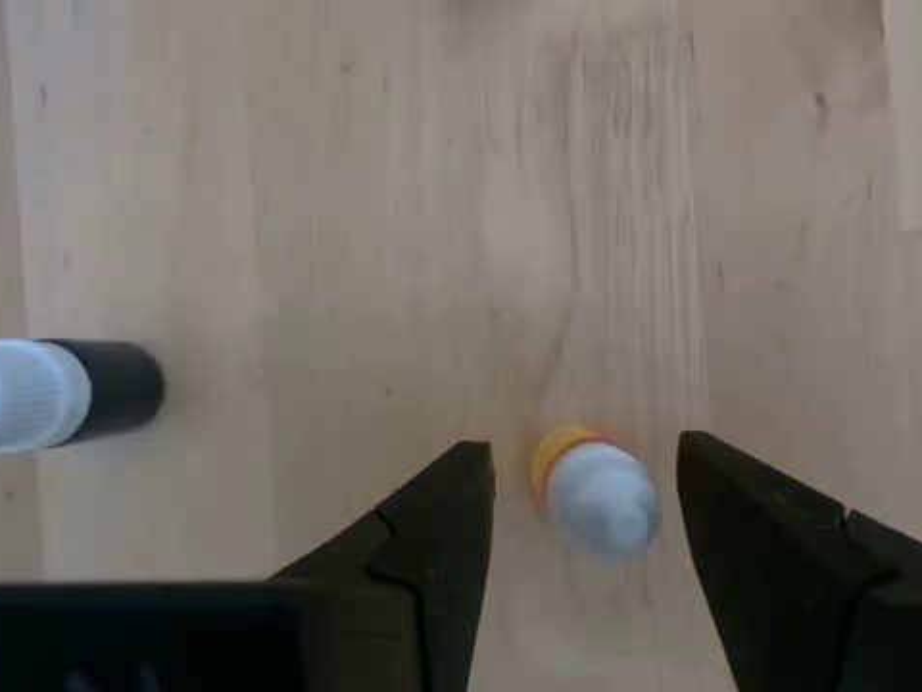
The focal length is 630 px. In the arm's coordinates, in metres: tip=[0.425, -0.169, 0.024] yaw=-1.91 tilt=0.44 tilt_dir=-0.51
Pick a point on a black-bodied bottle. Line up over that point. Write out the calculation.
Black-bodied bottle: at (45, 391)
Where the gripper would land: (589, 455)
Error right in the picture ≈ -0.083 m
Error up in the picture ≈ 0.010 m
Picture right, in the arm's axes = (cos(yaw), sin(yaw)) = (cos(-1.91), sin(-1.91)) = (-0.333, -0.943)
Picture up, in the arm's axes = (-sin(yaw), cos(yaw)) = (0.943, -0.333)
Move = error right × picture right + error up × picture up = -0.083 × (-0.333, -0.943) + 0.010 × (0.943, -0.333) = (0.037, 0.075) m
Goal = tip + move = (0.425, -0.169) + (0.037, 0.075) = (0.462, -0.094) m
Distance to move = √(0.037² + 0.075²) = 0.084 m
Lined up already (within 0.02 m)? 0.084 ≥ 0.02, so no
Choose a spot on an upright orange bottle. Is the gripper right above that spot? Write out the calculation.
Upright orange bottle: at (592, 491)
Where the gripper would land: (589, 455)
Error right in the picture ≈ -0.001 m
Error up in the picture ≈ -0.005 m
Picture right, in the arm's axes = (cos(yaw), sin(yaw)) = (cos(-1.91), sin(-1.91)) = (-0.333, -0.943)
Picture up, in the arm's axes = (-sin(yaw), cos(yaw)) = (0.943, -0.333)
Move = error right × picture right + error up × picture up = -0.001 × (-0.333, -0.943) + (-0.005) × (0.943, -0.333) = (-0.004, 0.003) m
Goal = tip + move = (0.425, -0.169) + (-0.004, 0.003) = (0.421, -0.166) m
Distance to move = √((-0.004)² + 0.003²) = 0.005 m
Lined up (within 0.02 m)? 0.005 < 0.02, so yes
